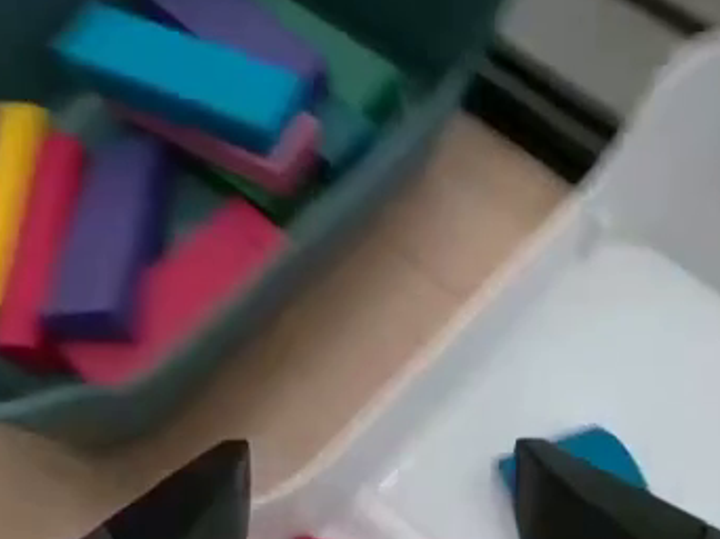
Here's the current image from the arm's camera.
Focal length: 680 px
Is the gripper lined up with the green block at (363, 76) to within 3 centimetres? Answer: Nope
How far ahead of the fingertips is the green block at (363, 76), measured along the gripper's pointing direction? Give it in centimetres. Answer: 16.1 centimetres in the pointing direction.
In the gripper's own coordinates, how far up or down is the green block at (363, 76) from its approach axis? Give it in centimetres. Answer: Move 6.1 centimetres up.
